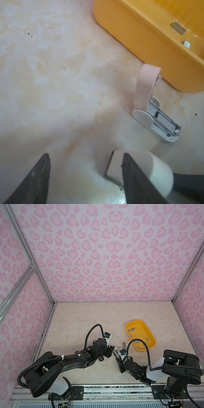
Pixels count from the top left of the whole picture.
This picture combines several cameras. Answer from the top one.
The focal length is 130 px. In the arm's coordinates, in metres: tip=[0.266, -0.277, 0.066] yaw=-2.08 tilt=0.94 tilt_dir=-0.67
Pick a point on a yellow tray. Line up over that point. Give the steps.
Yellow tray: at (126, 25)
Where the gripper would land: (73, 159)
Gap right in the image ≈ 0.064 m
Gap up in the image ≈ 0.154 m
Image right, in the arm's axes = (cos(yaw), sin(yaw)) = (cos(-2.08), sin(-2.08)) = (-0.487, -0.873)
Image up, in the arm's axes = (-sin(yaw), cos(yaw)) = (0.873, -0.487)
Move = gap right · image right + gap up · image up = 0.064 · (-0.487, -0.873) + 0.154 · (0.873, -0.487) = (0.103, -0.131) m
Target = tip + move = (0.266, -0.277) + (0.103, -0.131) = (0.369, -0.408) m
Distance to move = √(0.103² + (-0.131)²) = 0.167 m
Already lined up (within 0.02 m)? 0.167 ≥ 0.02, so no
